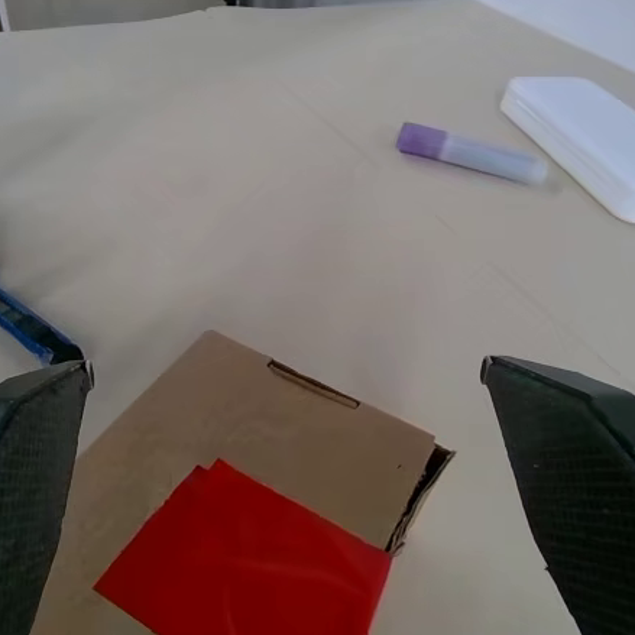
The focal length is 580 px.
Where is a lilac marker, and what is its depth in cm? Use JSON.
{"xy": [423, 142], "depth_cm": 42.6}
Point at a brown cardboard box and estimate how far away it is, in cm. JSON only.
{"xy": [226, 402], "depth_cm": 18.5}
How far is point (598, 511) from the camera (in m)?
0.070
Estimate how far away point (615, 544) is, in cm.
6.7
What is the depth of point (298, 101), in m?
0.492
